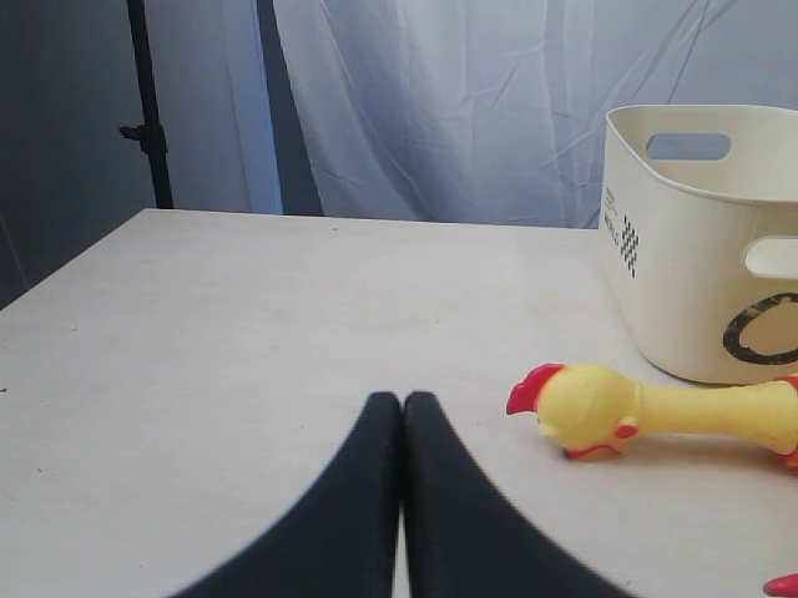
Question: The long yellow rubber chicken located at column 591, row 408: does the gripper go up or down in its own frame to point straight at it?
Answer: down

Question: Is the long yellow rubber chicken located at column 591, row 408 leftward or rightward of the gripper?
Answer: right

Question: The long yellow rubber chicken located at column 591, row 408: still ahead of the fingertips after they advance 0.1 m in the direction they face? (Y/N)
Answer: Y

